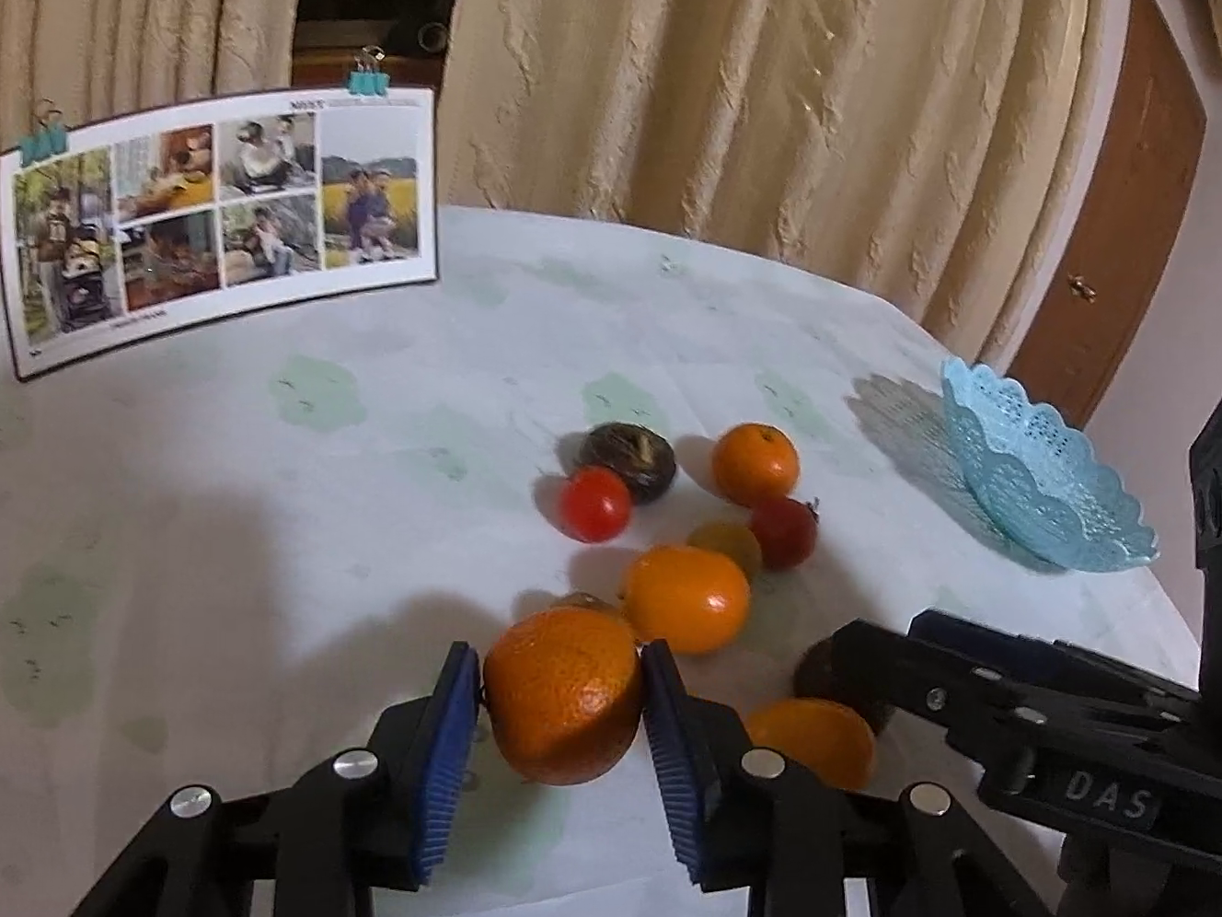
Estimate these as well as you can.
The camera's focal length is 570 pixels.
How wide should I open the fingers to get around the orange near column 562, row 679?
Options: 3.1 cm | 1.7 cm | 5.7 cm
3.1 cm
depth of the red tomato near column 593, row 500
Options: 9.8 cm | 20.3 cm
20.3 cm
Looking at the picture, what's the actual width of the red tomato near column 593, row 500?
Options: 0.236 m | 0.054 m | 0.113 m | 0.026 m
0.026 m
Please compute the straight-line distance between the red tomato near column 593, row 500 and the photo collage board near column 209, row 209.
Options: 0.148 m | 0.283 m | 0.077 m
0.283 m
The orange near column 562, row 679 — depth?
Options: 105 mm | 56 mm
105 mm
